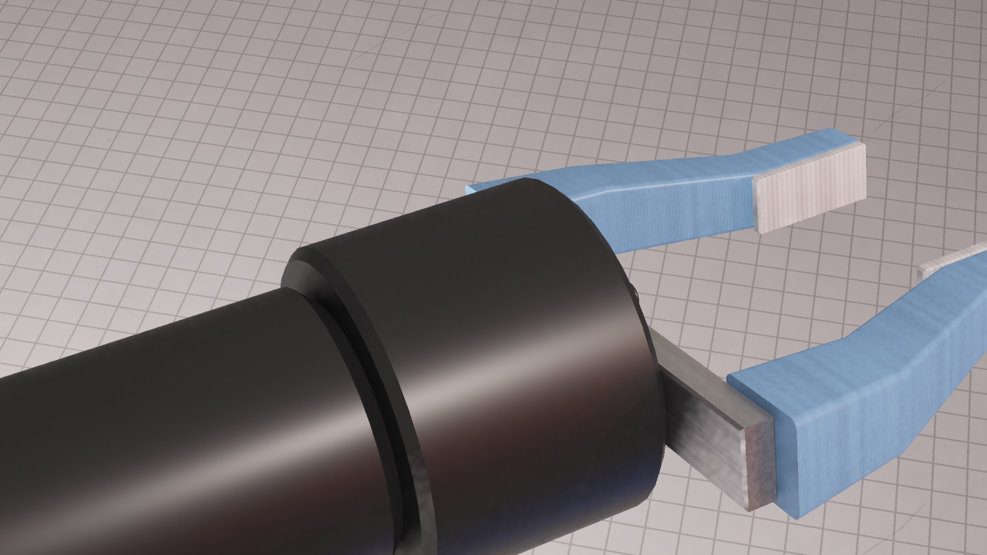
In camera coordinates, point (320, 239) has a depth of 32.7 inches.
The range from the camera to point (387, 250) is 10.0 inches.
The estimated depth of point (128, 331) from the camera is 31.2 inches.
